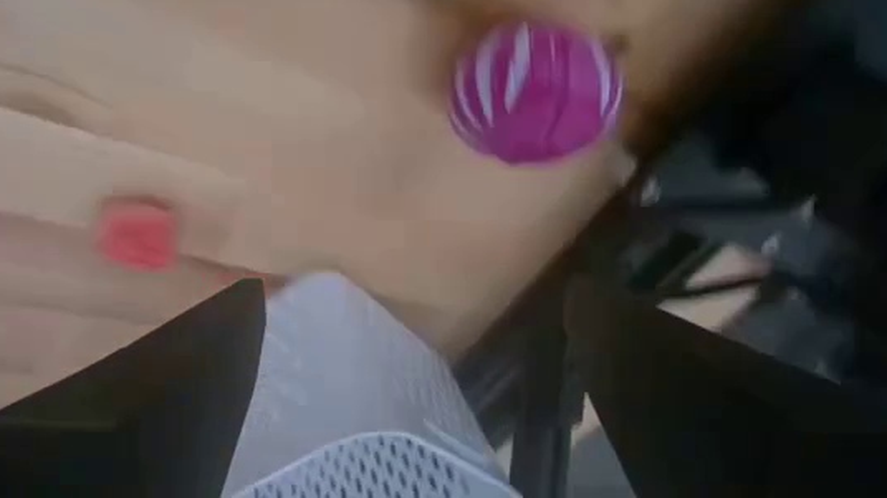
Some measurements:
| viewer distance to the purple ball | 6.7 in |
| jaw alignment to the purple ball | Right by 1.6 in; up by 1.3 in |
